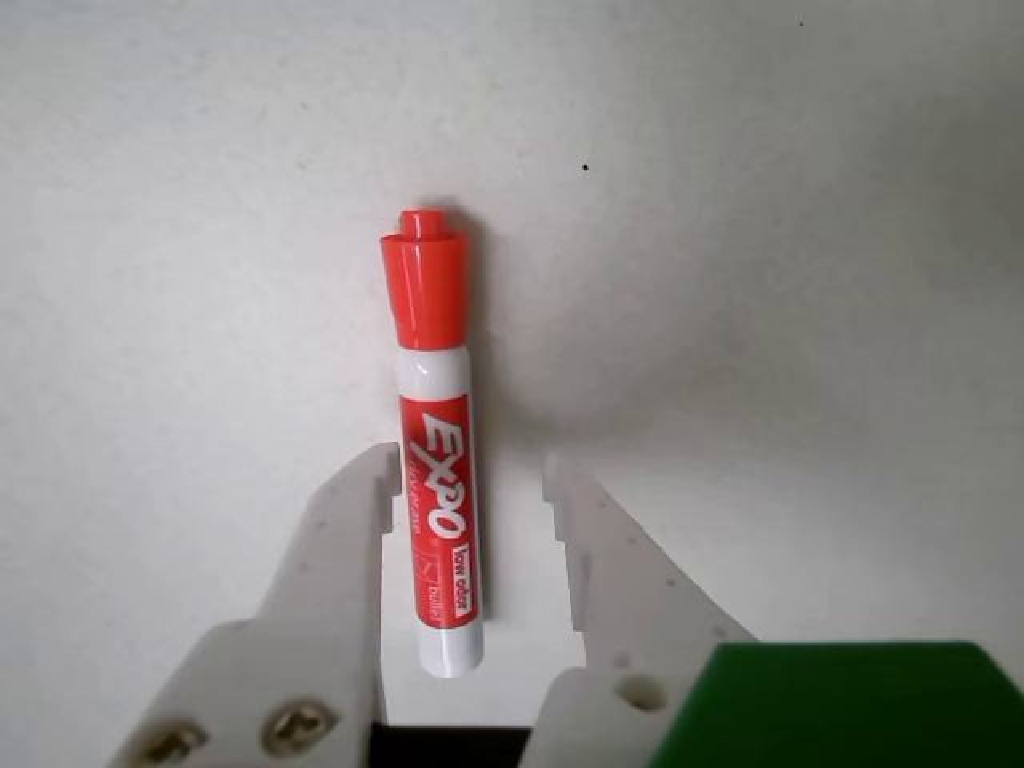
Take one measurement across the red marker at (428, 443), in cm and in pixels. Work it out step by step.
Real span ~ 1.7 cm
Endpoints: (403, 446), (472, 440)
Span in pixels = sqrt((472 - 403)**2 + (446 - 440)**2) = 69 px
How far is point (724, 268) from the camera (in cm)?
14.5
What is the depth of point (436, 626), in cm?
16.0
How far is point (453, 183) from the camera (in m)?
0.13
